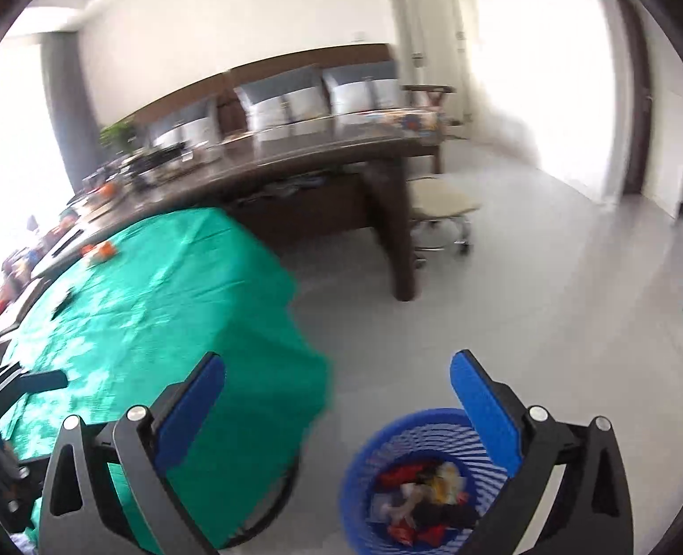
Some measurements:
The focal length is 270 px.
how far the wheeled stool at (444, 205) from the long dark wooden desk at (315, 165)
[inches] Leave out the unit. 19.4
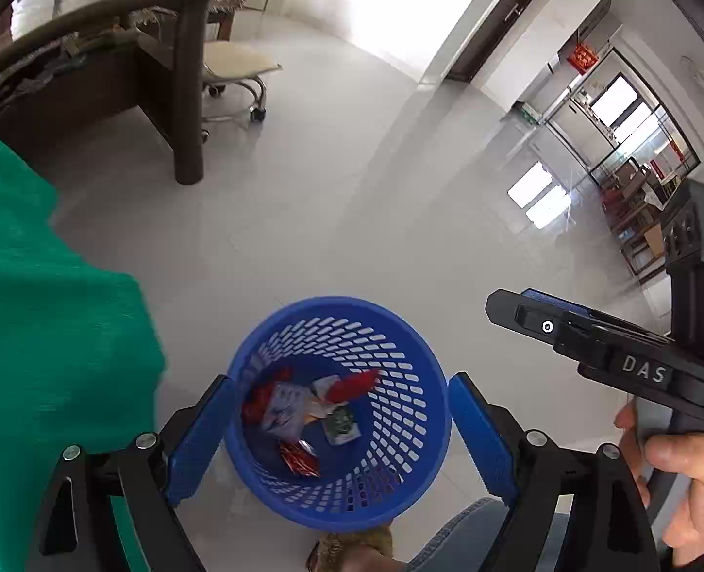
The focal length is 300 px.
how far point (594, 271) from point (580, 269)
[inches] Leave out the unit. 11.9
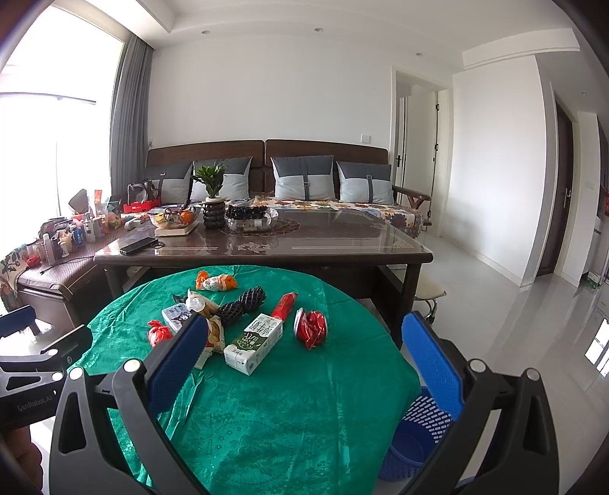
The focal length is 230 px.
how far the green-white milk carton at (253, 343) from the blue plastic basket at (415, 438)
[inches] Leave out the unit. 12.3
